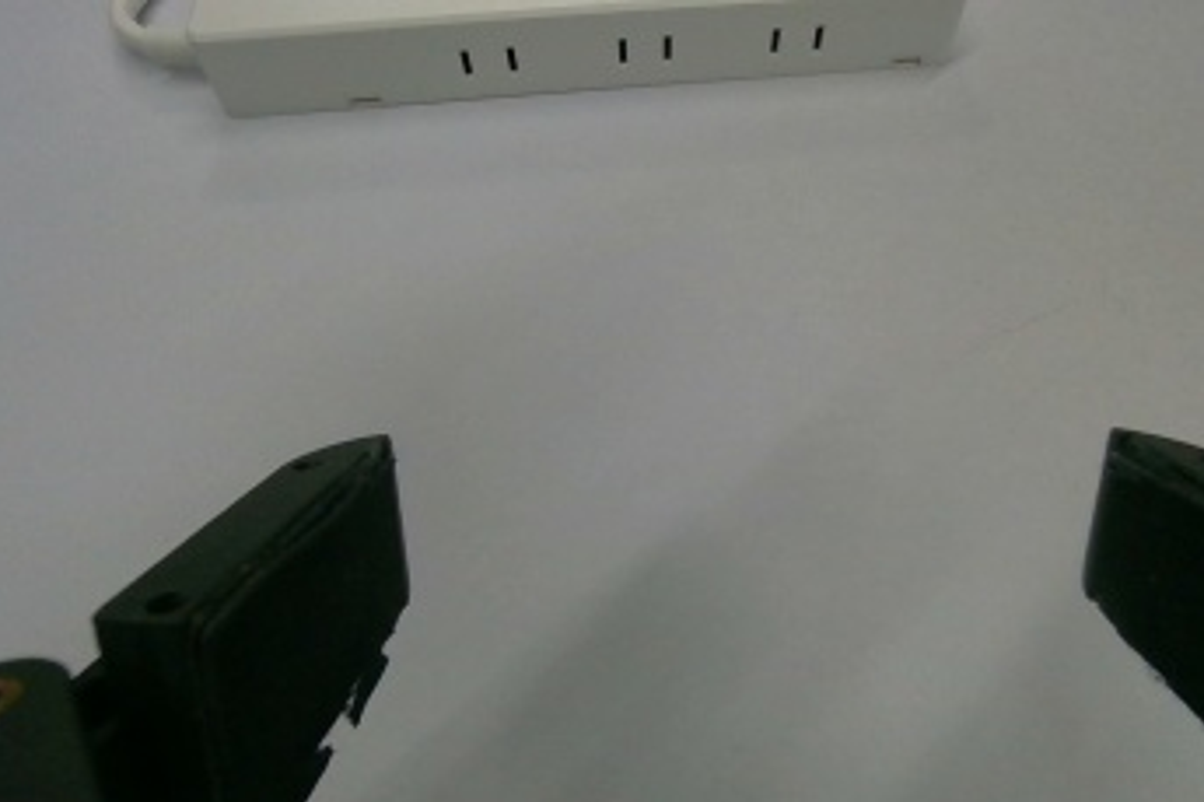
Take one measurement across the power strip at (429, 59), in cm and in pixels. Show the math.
Actual size: about 23.6 cm
Endpoints: (145, 59), (943, 59)
Size in pixels = 943 - 145 = 798 px
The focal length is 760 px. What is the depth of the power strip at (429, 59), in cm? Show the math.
Distance from the camera = focal length * actual size / size in pixels = 760 * 23.6 / 798 = 22.5 cm
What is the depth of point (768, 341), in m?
0.180
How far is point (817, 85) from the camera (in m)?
0.226
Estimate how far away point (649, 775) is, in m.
0.134
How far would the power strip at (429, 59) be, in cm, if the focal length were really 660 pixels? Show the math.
Distance from the camera = focal length * actual size / size in pixels = 660 * 23.6 / 798 = 19.5 cm
